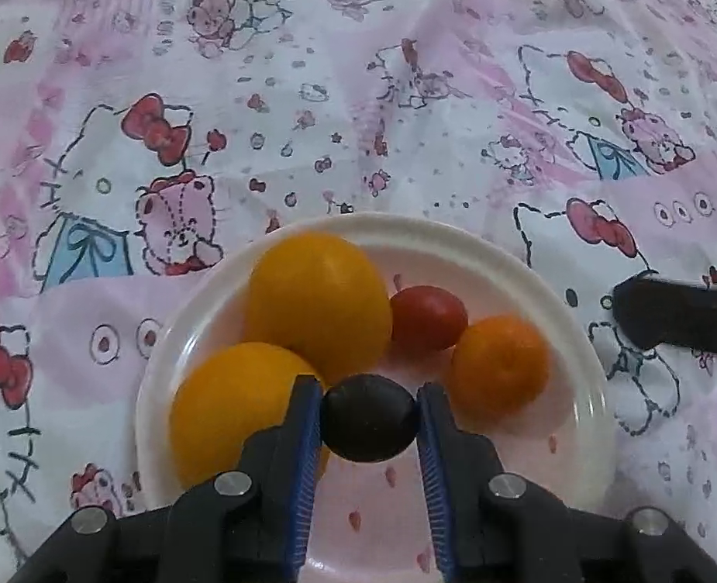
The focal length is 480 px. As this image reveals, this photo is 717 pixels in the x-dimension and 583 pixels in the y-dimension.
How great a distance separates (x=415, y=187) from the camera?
0.260 m

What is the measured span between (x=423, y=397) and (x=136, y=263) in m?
0.162

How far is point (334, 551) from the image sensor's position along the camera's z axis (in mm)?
173

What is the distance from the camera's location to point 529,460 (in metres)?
0.195

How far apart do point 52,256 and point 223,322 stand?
100mm

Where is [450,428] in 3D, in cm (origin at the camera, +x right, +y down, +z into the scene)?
(2.0, 2.9, 9.8)

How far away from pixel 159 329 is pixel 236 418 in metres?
0.078

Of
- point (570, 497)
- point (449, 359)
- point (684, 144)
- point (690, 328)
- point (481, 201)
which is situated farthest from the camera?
point (684, 144)

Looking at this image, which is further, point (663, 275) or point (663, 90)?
point (663, 90)

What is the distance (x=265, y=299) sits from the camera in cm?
17.8

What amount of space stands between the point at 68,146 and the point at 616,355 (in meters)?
0.328

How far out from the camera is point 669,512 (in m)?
0.174

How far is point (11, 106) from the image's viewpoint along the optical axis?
0.242 meters

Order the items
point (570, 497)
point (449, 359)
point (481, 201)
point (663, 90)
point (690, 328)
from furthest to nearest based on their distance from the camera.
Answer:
point (663, 90), point (481, 201), point (449, 359), point (570, 497), point (690, 328)

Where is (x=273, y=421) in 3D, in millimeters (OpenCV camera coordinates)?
(-27, 42, 149)

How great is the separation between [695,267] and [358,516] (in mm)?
244

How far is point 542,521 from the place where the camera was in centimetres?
6.9

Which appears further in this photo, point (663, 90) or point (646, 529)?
point (663, 90)

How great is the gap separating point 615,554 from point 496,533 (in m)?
0.022

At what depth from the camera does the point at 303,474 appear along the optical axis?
0.087m

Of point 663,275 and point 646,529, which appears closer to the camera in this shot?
point 646,529

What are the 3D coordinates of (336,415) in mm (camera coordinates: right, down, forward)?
(-6, 30, 114)

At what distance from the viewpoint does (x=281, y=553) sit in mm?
69
